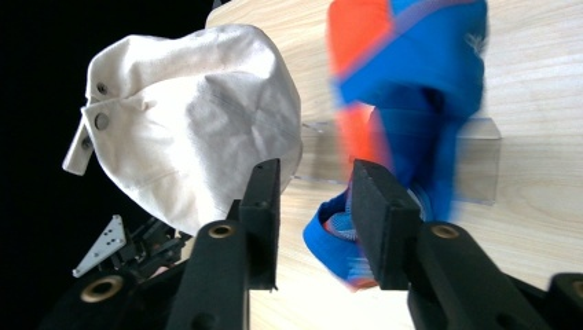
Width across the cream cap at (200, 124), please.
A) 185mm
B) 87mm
A)

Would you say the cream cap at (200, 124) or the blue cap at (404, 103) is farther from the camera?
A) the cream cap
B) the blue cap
A)

